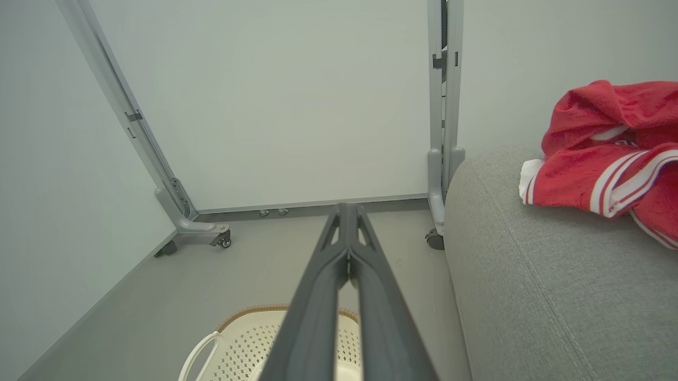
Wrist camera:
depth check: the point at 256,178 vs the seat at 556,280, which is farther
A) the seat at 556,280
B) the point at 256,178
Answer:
B
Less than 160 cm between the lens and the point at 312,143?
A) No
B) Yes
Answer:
B
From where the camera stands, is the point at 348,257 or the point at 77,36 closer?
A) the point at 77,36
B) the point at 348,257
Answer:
B
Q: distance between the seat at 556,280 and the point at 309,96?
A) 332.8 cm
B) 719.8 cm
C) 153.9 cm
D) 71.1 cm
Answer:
D
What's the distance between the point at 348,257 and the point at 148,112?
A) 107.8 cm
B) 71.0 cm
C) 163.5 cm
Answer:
A
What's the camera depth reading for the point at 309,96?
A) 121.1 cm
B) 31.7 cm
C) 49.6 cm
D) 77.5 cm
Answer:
D
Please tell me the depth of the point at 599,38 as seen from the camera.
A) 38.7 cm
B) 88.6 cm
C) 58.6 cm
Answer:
C
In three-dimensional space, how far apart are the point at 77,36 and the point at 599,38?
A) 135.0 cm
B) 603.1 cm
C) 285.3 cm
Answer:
A
